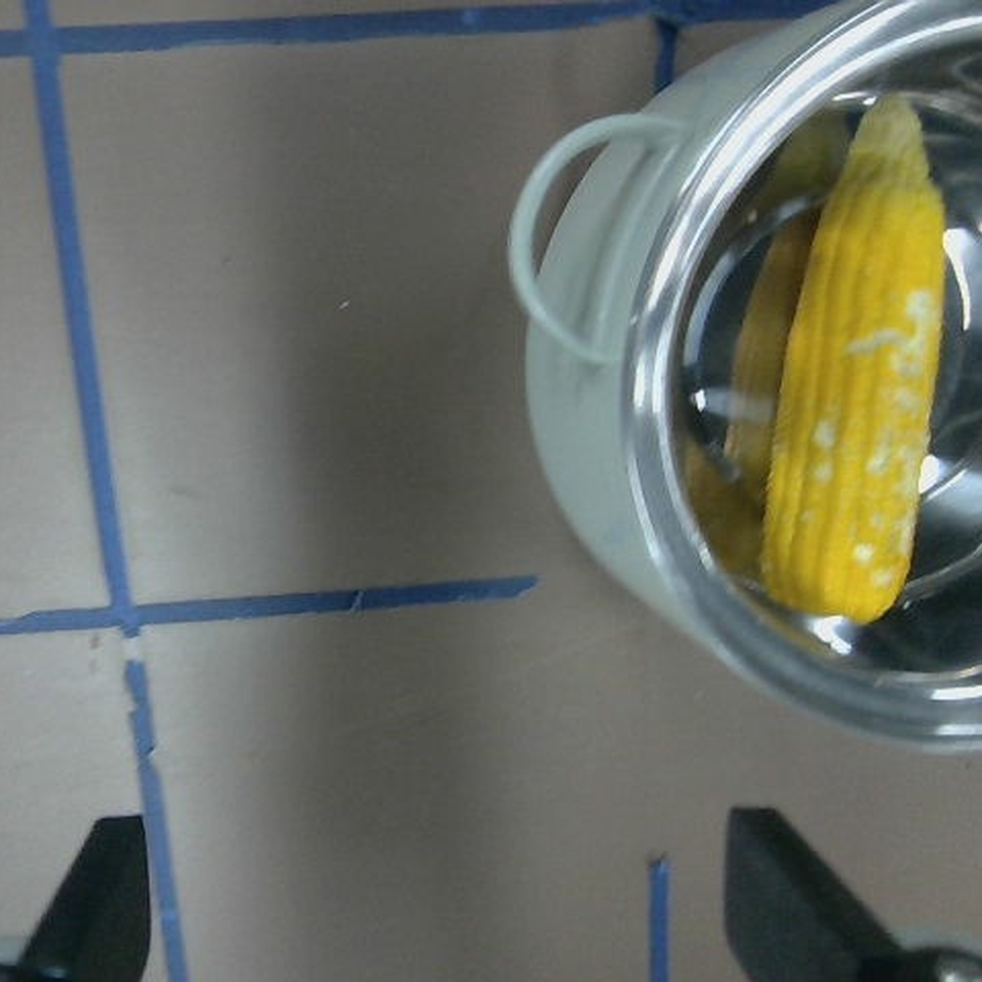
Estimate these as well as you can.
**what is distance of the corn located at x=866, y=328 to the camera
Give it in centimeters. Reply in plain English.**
In this image, the depth of the corn located at x=866, y=328 is roughly 32 cm.

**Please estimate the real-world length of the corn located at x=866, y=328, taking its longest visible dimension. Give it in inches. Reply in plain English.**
Lengthwise, the corn located at x=866, y=328 comes in at around 7 in.

